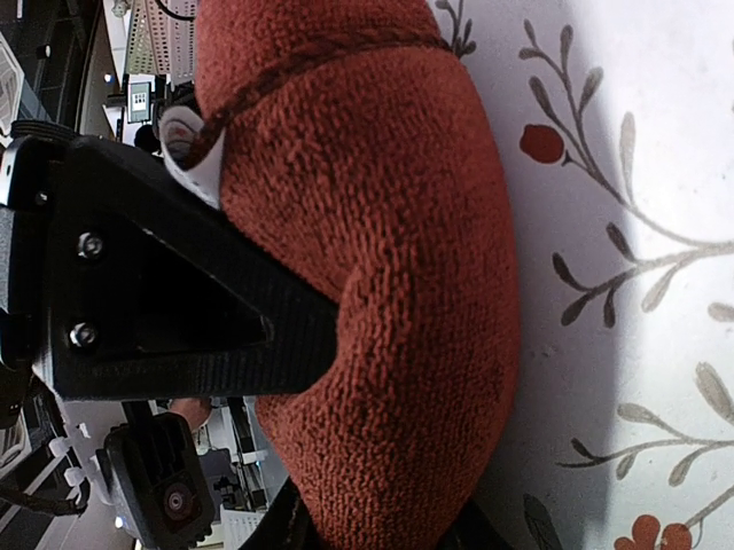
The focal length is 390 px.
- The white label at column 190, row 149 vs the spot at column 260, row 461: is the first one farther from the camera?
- no
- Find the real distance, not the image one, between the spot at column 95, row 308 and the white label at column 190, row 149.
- 4.3 cm
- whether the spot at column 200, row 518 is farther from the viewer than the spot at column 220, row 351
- yes
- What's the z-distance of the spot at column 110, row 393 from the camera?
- 7.1 cm
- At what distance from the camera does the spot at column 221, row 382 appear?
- 6.9 cm
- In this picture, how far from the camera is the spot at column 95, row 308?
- 7.2 cm
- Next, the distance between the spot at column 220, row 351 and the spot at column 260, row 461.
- 61.7 cm
